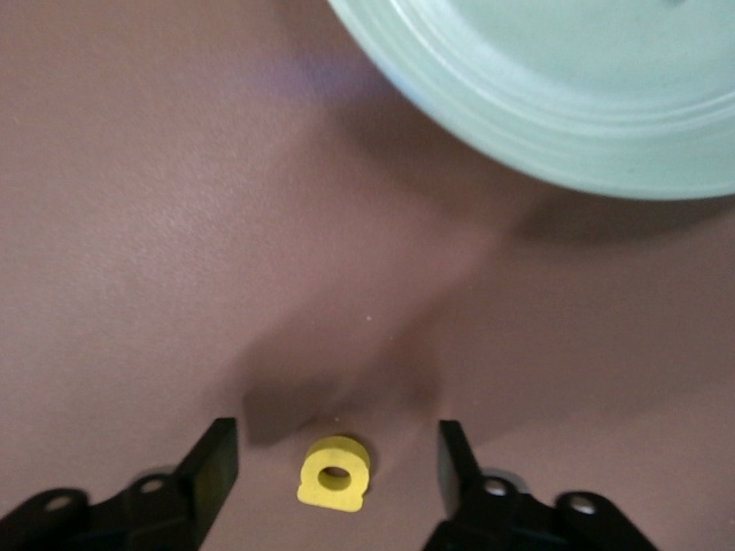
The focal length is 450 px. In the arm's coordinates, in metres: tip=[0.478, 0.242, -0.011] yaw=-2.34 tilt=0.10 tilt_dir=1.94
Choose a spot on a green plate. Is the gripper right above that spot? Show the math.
Green plate: at (598, 96)
Going straight down, the gripper lands at: (341, 438)
Gap right in the image ≈ 0.078 m
Gap up in the image ≈ 0.116 m
Image right, in the arm's axes = (cos(yaw), sin(yaw)) = (cos(-2.34), sin(-2.34)) = (-0.696, -0.718)
Image up, in the arm's axes = (-sin(yaw), cos(yaw)) = (0.718, -0.696)
Move = gap right × image right + gap up × image up = 0.078 × (-0.696, -0.718) + 0.116 × (0.718, -0.696) = (0.029, -0.137) m
New position = tip + move = (0.478, 0.242) + (0.029, -0.137) = (0.507, 0.105) m
Distance to move = √(0.029² + (-0.137)²) = 0.140 m
Lined up (within 0.02 m)? 0.140 ≥ 0.02, so no
